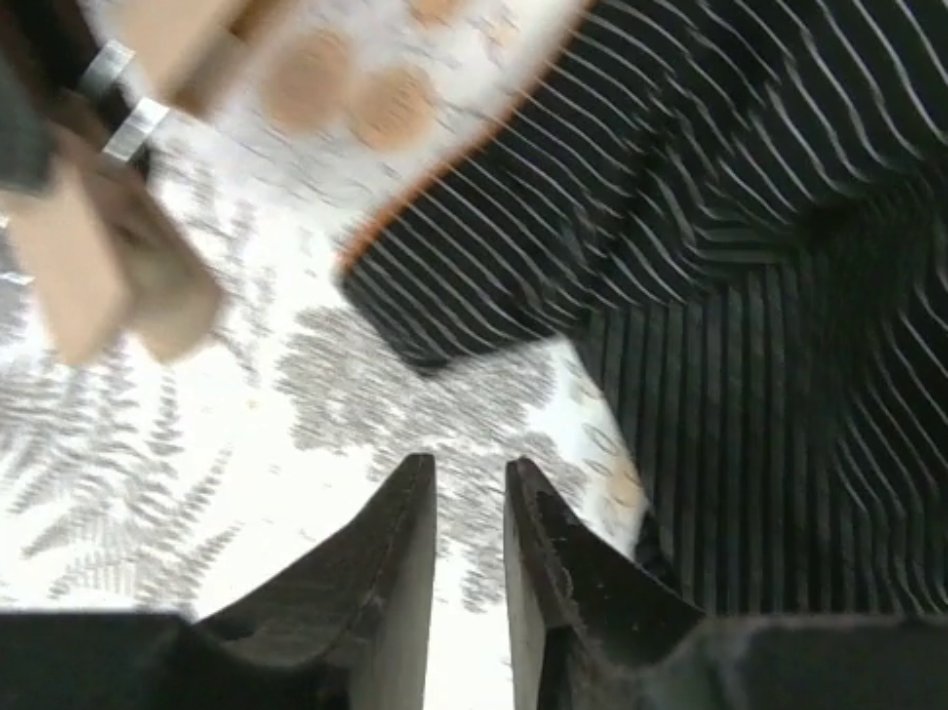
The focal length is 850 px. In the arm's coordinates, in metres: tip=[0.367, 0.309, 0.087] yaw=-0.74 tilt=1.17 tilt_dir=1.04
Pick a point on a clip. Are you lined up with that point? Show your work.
Clip: at (96, 268)
Where the gripper would land, going straight down: (611, 507)
Error right in the picture ≈ -0.045 m
Error up in the picture ≈ 0.031 m
Picture right, in the arm's axes = (cos(yaw), sin(yaw)) = (cos(-0.74), sin(-0.74)) = (0.738, -0.674)
Picture up, in the arm's axes = (-sin(yaw), cos(yaw)) = (0.674, 0.738)
Move = error right × picture right + error up × picture up = -0.045 × (0.738, -0.674) + 0.031 × (0.674, 0.738) = (-0.012, 0.053) m
Target = tip + move = (0.367, 0.309) + (-0.012, 0.053) = (0.355, 0.362) m
Distance to move = √((-0.012)² + 0.053²) = 0.054 m
Lined up (within 0.02 m)? 0.054 ≥ 0.02, so no
